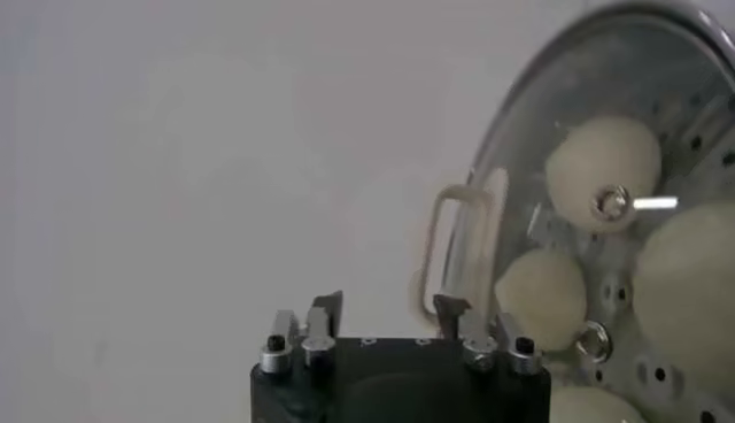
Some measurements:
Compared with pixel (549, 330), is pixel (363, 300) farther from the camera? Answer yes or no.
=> yes
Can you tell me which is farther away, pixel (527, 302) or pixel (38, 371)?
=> Pixel (38, 371), by depth.
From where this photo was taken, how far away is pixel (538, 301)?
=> Around 267 millimeters.
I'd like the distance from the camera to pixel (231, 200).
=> About 558 millimeters.
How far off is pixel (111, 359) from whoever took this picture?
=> Around 537 millimeters.
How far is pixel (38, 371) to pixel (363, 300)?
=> Looks like 471 millimeters.
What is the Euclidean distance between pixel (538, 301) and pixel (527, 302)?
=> It's about 7 millimeters.
